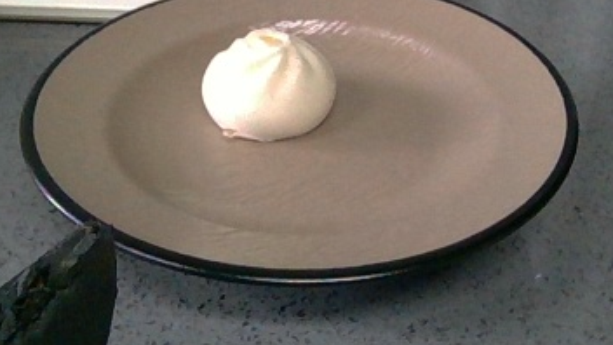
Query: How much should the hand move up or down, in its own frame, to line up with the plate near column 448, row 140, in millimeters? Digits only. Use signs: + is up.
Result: -100
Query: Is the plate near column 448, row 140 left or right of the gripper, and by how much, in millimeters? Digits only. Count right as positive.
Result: 44
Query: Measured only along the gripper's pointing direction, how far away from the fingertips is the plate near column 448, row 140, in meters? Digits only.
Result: 0.174
